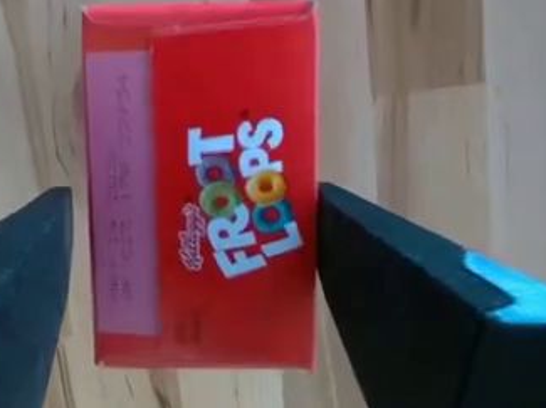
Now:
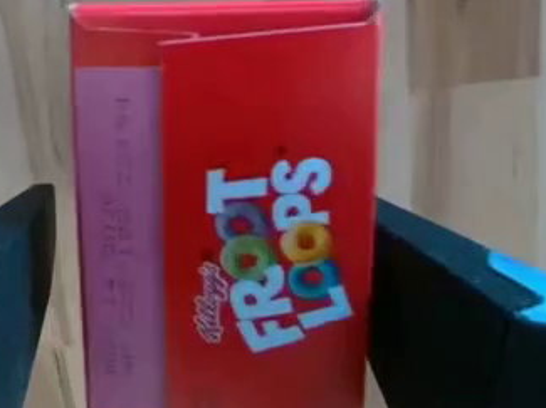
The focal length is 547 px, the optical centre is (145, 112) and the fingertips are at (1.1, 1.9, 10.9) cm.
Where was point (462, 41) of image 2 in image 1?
[418, 53]
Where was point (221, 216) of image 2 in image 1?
[199, 166]
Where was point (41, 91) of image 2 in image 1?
[44, 99]
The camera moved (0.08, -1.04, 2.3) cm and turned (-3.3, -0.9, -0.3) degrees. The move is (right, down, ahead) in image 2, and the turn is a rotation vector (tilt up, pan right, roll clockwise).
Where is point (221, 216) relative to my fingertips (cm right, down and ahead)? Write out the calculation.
Same point in image 1: (199, 166)
Lens distortion: small
With the camera's turn undone = (199, 166) rotated by (3.3, 0.9, 0.3) degrees = (207, 135)
Shift in y = 135 - 216 = -81 px
Pixels from centre = 135 - 112 = 23 px
Depth = (focal length * move down - pixels from centre * move ahead) / shift = (547 * (-1.04) - 23 * 2.3) / (-81) = (-568.88 - 52.9) / (-81) = -621.78 / (-81) = 7.7 cm
Right of the camera = (x - centre x) * depth / focal length = (221 - 145) * 7.7 / 547 = 1.1 cm
Down from the camera = (y - centre y) * depth / focal length = (216 - 112) * 7.7 / 547 = 1.5 cm
From the fingertips = (right, down, depth) - fingertips = (1.1, 1.5, 7.7) - (1.1, 1.9, 10.9) = (0.0, -0.4, -3.2) cm
Between the fingers? maybe
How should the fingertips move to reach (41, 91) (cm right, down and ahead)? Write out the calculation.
Same point in image 1: (44, 99)
Lens distortion: small
With the camera's turn undone = (44, 99) rotated by (3.3, 0.9, 0.3) degrees = (53, 67)
Shift in y = 67 - 91 = -24 px
Pixels from centre = 67 - 112 = -45 px
Depth = (focal length * move down - pixels from centre * move ahead) / shift = (547 * (-1.04) - (-45) * 2.3) / (-24) = (-568.88 - (-103.5)) / (-24) = -465.38 / (-24) = 19.4 cm
Right of the camera = (x - centre x) * depth / focal length = (41 - 145) * 19.4 / 547 = -3.7 cm
Down from the camera = (y - centre y) * depth / focal length = (91 - 112) * 19.4 / 547 = -0.7 cm
From the fingertips = (right, down, depth) - fingertips = (-3.7, -0.7, 19.4) - (1.1, 1.9, 10.9) = (-4.8, -2.6, 8.5) cm
Between the fingers? no
